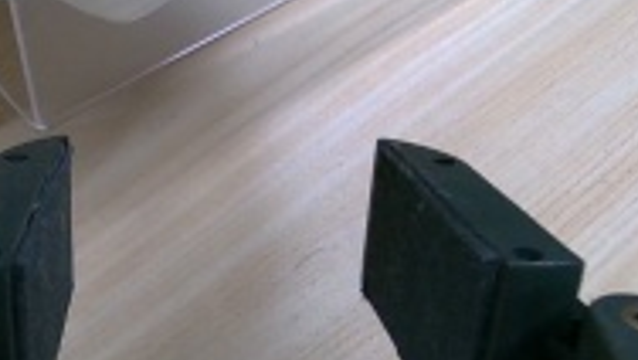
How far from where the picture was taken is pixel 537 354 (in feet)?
0.28

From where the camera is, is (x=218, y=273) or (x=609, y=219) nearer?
(x=218, y=273)

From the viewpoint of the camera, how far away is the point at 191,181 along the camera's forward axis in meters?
0.18

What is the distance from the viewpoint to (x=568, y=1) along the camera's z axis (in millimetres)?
245

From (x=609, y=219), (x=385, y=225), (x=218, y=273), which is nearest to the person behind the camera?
(x=385, y=225)

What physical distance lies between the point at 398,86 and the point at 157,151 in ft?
0.23

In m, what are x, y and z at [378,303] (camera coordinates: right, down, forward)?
(0.009, 0.020, 0.119)

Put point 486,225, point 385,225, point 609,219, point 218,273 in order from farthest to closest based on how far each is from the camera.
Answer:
1. point 609,219
2. point 218,273
3. point 385,225
4. point 486,225

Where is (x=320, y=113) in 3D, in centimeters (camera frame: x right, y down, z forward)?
(0.0, -1.7, 20.0)

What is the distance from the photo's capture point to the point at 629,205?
0.20 m

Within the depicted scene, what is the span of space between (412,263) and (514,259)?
0.84 inches

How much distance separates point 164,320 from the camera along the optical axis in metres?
0.15

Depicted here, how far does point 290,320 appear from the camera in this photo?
0.16m

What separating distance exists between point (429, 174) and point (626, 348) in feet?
0.12

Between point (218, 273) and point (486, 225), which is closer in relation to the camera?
point (486, 225)

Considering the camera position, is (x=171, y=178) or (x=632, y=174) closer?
(x=171, y=178)

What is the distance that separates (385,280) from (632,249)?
0.10 meters

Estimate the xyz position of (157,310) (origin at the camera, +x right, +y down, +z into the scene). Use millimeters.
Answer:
(-35, 28, 156)

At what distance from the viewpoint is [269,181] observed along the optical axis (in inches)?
7.23

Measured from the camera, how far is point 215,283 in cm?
16.3

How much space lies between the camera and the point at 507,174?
0.20 metres

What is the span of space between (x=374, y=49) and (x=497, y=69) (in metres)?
0.03

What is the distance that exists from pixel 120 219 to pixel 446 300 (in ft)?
0.32
